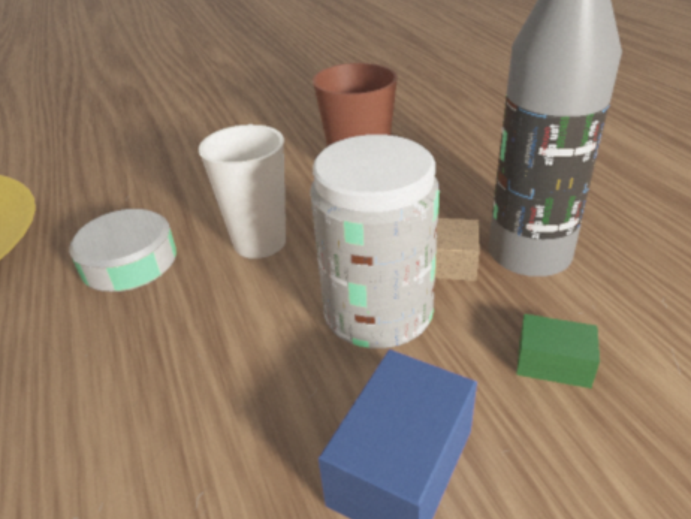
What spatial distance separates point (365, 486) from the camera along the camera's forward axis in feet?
0.986

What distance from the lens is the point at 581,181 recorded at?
433 mm

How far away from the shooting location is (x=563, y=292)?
470 mm

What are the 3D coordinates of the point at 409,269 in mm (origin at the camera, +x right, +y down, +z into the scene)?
(44, 7, 386)

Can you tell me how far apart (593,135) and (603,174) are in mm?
226

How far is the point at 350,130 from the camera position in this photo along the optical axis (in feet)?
1.886

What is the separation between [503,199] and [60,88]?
0.744 metres

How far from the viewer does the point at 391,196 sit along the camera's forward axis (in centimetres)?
34.8

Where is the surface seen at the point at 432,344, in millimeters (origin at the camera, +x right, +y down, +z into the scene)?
(67, 65, 435)

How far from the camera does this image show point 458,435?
333 millimetres

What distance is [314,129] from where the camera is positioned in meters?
0.734

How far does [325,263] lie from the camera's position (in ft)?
1.320

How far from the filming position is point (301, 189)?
2.038 feet

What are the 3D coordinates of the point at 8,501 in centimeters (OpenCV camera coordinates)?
(-20.5, 14.7, 35.9)
